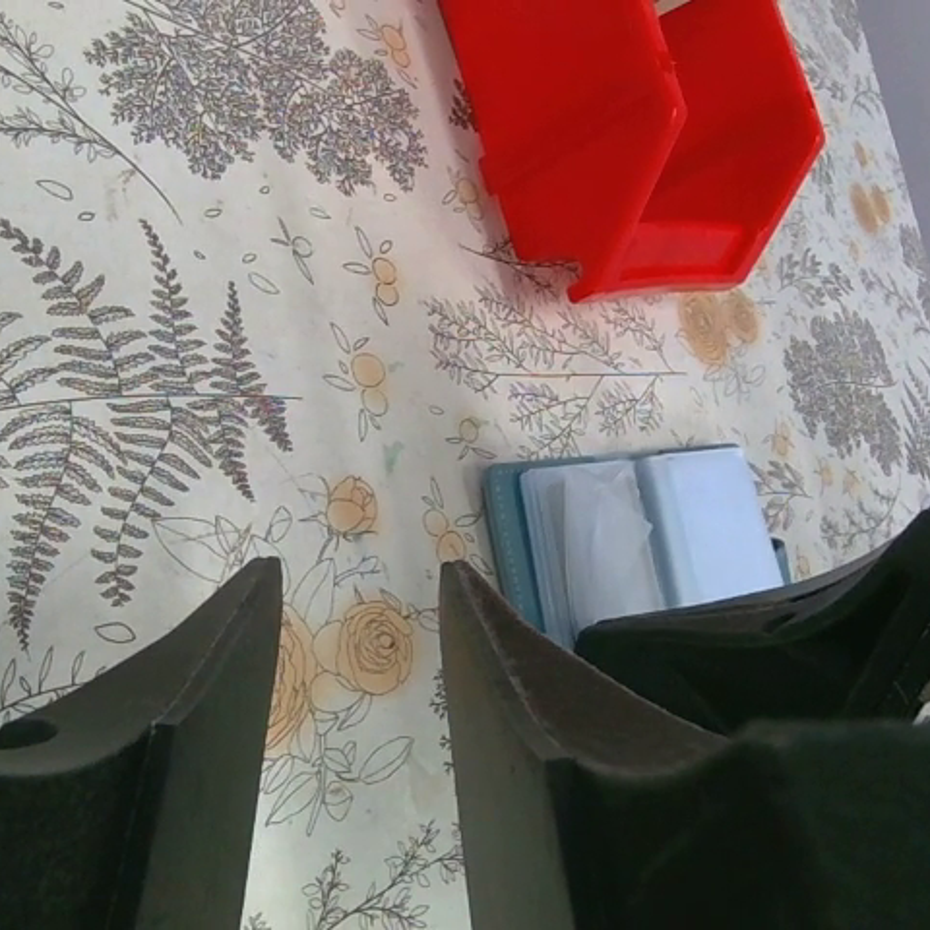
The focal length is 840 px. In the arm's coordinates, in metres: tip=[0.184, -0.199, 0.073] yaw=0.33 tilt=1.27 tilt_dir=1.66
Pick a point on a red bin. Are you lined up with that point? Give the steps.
Red bin: pixel (634, 136)
Going straight down, the gripper lands at: (193, 621)
Offset right in the image ≈ 0.107 m
Offset up in the image ≈ 0.152 m
Image right, in the arm's axes = (cos(yaw), sin(yaw)) = (cos(0.33), sin(0.33)) = (0.946, 0.324)
Image up, in the arm's axes = (-sin(yaw), cos(yaw)) = (-0.324, 0.946)
Move = offset right × image right + offset up × image up = 0.107 × (0.946, 0.324) + 0.152 × (-0.324, 0.946) = (0.052, 0.178) m
Goal = tip + move = (0.184, -0.199) + (0.052, 0.178) = (0.236, -0.021) m
Length of the move = √(0.052² + 0.178²) = 0.185 m
Lined up (within 0.02 m)? 0.185 ≥ 0.02, so no
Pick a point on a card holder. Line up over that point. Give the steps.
Card holder: pixel (644, 529)
Going straight down, the gripper lands at: (193, 621)
Offset right in the image ≈ 0.171 m
Offset up in the image ≈ 0.047 m
Image right, in the arm's axes = (cos(yaw), sin(yaw)) = (cos(0.33), sin(0.33)) = (0.946, 0.324)
Image up, in the arm's axes = (-sin(yaw), cos(yaw)) = (-0.324, 0.946)
Move = offset right × image right + offset up × image up = 0.171 × (0.946, 0.324) + 0.047 × (-0.324, 0.946) = (0.147, 0.100) m
Goal = tip + move = (0.184, -0.199) + (0.147, 0.100) = (0.331, -0.099) m
Length of the move = √(0.147² + 0.100²) = 0.178 m
Lined up before moving (within 0.02 m)? 0.178 ≥ 0.02, so no
